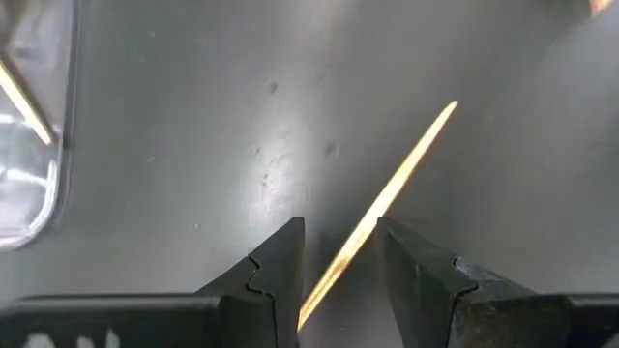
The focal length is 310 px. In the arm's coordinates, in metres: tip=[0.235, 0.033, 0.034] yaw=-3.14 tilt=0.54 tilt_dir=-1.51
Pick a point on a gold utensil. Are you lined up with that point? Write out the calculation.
Gold utensil: at (381, 209)
Spot straight below the gripper: (337, 233)
Gap right in the picture ≈ 0.022 m
Gap up in the picture ≈ 0.012 m
Picture right, in the arm's axes = (cos(yaw), sin(yaw)) = (cos(-3.14), sin(-3.14)) = (-1.000, -0.002)
Picture up, in the arm's axes = (-sin(yaw), cos(yaw)) = (0.002, -1.000)
Move = gap right · picture right + gap up · picture up = 0.022 · (-1.000, -0.002) + 0.012 · (0.002, -1.000) = (-0.022, -0.012) m
Target = tip + move = (0.235, 0.033) + (-0.022, -0.012) = (0.213, 0.021) m
Distance to move = √((-0.022)² + (-0.012)²) = 0.025 m
Lined up (within 0.02 m)? 0.025 ≥ 0.02, so no
